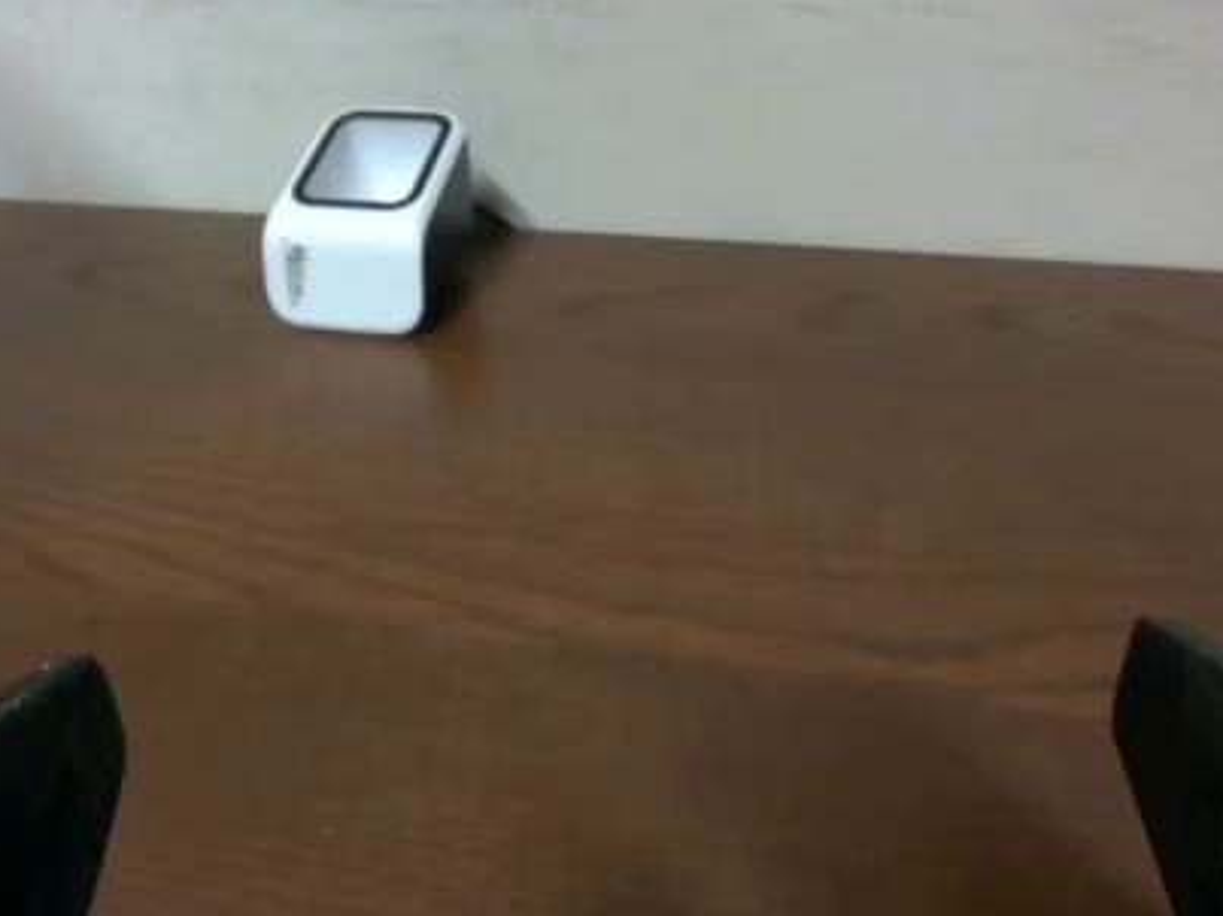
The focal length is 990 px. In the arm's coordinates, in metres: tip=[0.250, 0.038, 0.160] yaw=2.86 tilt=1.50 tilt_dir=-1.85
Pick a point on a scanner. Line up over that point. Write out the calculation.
Scanner: pixel (368, 222)
Going straight down, the gripper lands: below the image
Offset right in the image ≈ -0.122 m
Offset up in the image ≈ 0.405 m
Image right, in the arm's axes = (cos(yaw), sin(yaw)) = (cos(2.86), sin(2.86)) = (-0.961, 0.278)
Image up, in the arm's axes = (-sin(yaw), cos(yaw)) = (-0.278, -0.961)
Move = offset right × image right + offset up × image up = -0.122 × (-0.961, 0.278) + 0.405 × (-0.278, -0.961) = (0.005, -0.423) m
New position = tip + move = (0.250, 0.038) + (0.005, -0.423) = (0.255, -0.385) m
Distance to move = √(0.005² + (-0.423)²) = 0.423 m
Lined up before moving (within 0.02 m)? 0.423 ≥ 0.02, so no
